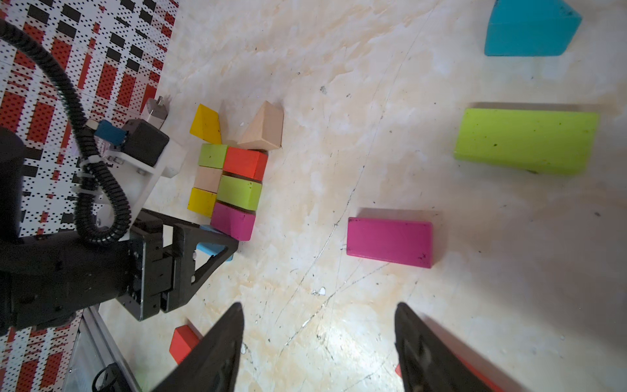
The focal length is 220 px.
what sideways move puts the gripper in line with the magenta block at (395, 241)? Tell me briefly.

Approximately 6 cm to the right.

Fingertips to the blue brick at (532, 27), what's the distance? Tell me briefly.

19 cm, roughly.

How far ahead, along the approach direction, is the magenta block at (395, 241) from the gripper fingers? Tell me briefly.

6 cm from the fingertips.

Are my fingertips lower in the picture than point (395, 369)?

No.

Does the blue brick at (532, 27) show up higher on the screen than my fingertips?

Yes.

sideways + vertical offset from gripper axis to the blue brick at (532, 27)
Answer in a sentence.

It's 12 cm to the right and 11 cm up.

